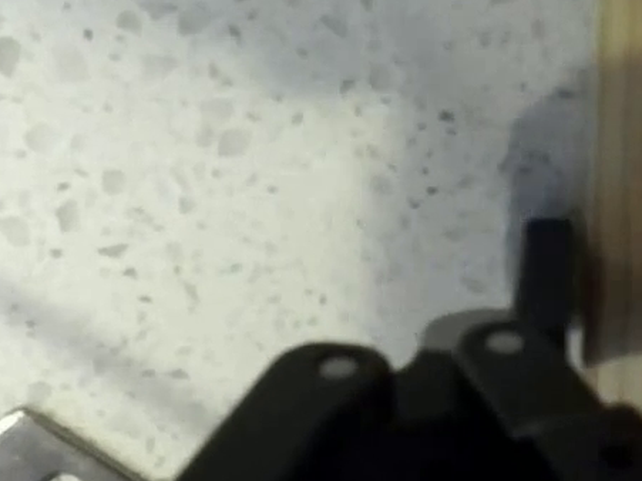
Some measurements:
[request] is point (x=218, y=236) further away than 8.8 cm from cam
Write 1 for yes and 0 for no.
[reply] 1
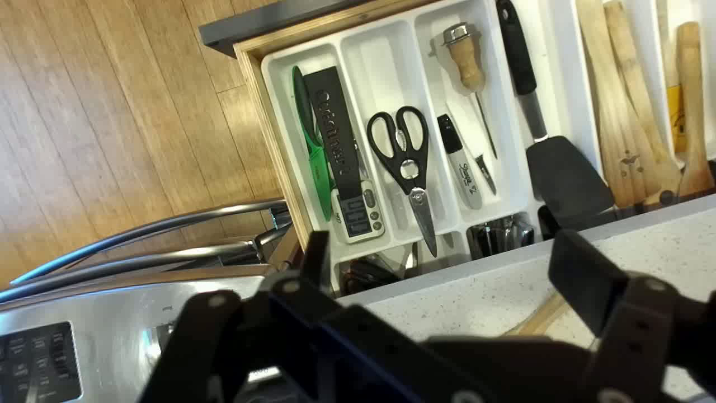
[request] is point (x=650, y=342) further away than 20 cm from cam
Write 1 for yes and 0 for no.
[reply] 0
